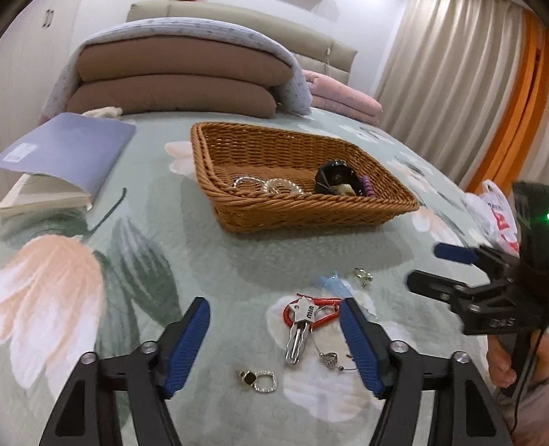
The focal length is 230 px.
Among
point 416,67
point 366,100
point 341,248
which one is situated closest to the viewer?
point 341,248

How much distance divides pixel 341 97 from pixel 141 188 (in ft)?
4.563

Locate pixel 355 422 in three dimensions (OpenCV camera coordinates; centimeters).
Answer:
(5.7, 13.8, 10.8)

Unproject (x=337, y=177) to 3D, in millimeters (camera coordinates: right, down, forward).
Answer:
(85, -62, 301)

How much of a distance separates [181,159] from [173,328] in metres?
0.298

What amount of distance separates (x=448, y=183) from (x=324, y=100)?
2.821ft

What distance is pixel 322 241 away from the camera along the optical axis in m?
0.253

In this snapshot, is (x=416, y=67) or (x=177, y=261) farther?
(x=416, y=67)

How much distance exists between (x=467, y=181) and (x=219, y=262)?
192.2cm

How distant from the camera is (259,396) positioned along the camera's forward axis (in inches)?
4.53

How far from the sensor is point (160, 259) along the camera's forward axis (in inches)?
7.01

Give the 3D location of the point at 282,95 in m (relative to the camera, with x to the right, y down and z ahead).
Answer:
(0.026, -0.451, 0.719)

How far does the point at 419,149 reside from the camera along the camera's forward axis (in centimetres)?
166.9

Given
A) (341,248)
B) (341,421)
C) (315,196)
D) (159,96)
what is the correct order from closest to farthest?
(341,421) → (315,196) → (341,248) → (159,96)

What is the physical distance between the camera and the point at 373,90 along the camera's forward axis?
208.0 cm

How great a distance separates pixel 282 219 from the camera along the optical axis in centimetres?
21.8

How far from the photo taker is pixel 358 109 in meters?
1.360

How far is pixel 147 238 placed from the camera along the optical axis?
0.621 ft

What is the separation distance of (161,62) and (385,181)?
583mm

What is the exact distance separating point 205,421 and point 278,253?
16.1cm

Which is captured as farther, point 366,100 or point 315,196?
point 366,100

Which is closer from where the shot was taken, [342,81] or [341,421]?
[341,421]

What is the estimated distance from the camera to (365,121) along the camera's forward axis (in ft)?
4.697
